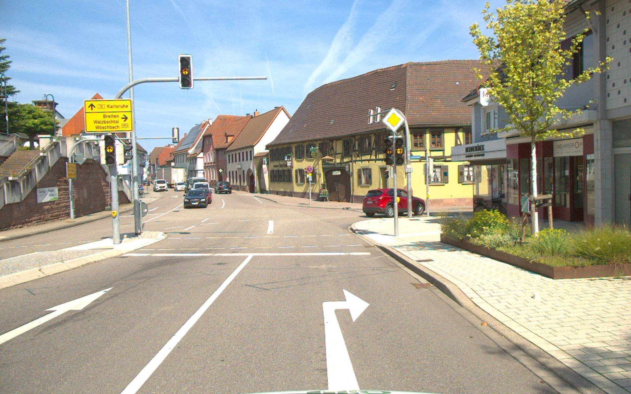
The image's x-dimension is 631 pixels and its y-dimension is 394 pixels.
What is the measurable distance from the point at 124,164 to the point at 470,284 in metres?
63.3

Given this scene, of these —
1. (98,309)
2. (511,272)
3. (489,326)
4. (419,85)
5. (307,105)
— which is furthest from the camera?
(307,105)

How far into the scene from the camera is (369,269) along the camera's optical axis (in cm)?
1086

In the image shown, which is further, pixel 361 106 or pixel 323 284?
pixel 361 106

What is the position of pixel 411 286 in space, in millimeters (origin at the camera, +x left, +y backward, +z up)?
(-1508, -8776, -1461)

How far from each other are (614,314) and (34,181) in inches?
1207

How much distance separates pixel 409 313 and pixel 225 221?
961 inches

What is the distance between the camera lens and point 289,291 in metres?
8.42

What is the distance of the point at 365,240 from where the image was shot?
1768 centimetres

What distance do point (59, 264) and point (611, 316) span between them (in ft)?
33.2

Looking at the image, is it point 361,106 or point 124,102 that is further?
point 361,106

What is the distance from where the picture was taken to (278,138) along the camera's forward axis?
66140 mm

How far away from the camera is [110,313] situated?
703 cm

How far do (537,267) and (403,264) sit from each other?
131 inches

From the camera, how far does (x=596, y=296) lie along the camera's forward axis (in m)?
7.11

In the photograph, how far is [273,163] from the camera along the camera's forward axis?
66.4 metres

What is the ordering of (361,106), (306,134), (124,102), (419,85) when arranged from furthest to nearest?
1. (306,134)
2. (361,106)
3. (419,85)
4. (124,102)

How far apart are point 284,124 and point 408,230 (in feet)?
183

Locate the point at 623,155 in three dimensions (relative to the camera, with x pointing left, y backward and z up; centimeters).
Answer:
(-763, -1337, 93)

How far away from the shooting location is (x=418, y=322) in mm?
6309

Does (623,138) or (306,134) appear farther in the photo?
(306,134)

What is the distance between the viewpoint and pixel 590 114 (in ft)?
47.1

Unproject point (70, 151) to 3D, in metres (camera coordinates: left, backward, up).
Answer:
(16.97, -36.05, 2.72)
